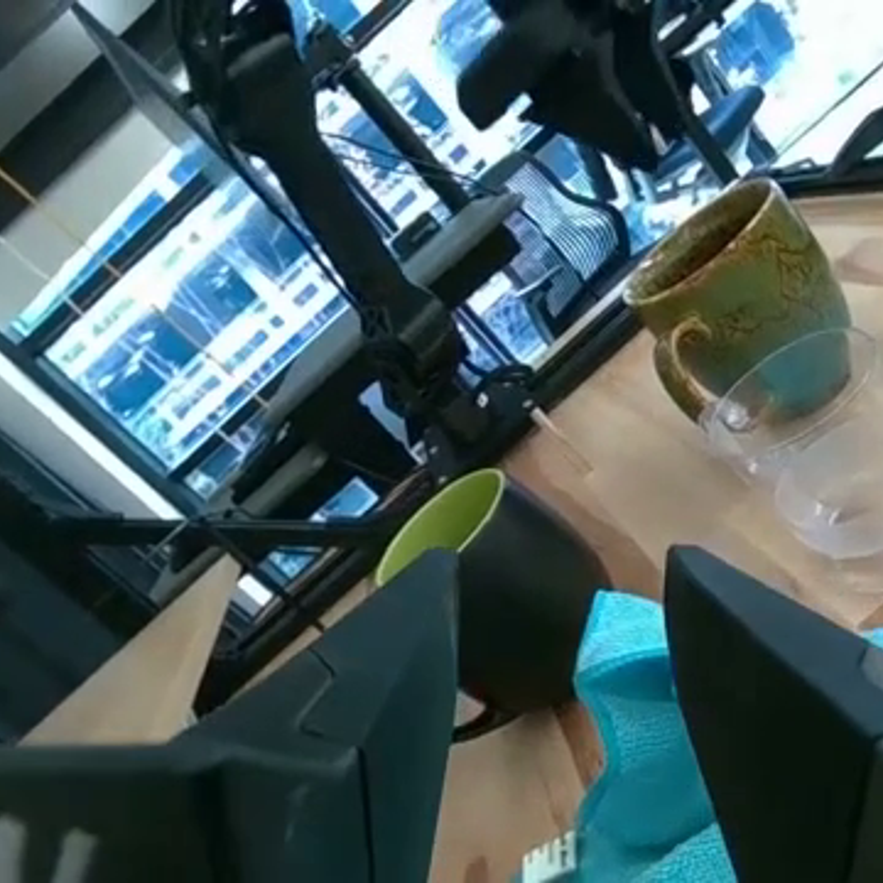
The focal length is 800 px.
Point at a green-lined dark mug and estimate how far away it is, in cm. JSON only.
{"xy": [533, 572], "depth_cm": 37.6}
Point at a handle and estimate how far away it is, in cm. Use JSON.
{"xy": [685, 391], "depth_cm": 40.9}
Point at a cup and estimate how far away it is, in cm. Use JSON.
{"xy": [854, 454], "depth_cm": 30.5}
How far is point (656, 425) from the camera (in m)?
0.587
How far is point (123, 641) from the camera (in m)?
0.753
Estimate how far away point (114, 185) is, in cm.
353.0
